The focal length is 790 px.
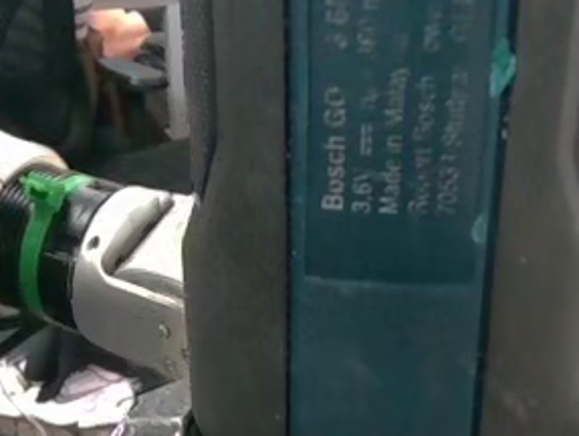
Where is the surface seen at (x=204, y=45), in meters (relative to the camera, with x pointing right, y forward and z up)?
(-0.007, 0.065, 0.013)

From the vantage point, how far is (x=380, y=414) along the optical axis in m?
0.062

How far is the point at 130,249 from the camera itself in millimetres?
268

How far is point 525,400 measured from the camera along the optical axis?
0.207 feet

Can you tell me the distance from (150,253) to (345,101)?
0.213 meters

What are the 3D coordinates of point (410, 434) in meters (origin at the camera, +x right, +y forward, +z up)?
(0.010, 0.062, -0.018)

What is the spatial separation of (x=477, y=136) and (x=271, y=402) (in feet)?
0.089

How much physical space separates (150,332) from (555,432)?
0.695 ft

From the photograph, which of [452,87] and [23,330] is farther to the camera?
[23,330]

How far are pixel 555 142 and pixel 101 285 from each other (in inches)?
8.65

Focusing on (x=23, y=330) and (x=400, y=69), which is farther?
(x=23, y=330)

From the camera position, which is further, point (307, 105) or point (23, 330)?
point (23, 330)

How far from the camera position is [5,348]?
31.7cm

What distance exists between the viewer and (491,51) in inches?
2.26

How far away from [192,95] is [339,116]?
1.4 cm

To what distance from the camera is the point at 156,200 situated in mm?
277

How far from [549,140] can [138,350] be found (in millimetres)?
231

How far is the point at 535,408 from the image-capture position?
0.064 m

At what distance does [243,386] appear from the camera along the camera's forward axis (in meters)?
0.066

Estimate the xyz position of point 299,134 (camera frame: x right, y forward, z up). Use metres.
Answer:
(0.001, 0.060, 0.006)

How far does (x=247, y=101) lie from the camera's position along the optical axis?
6.2cm
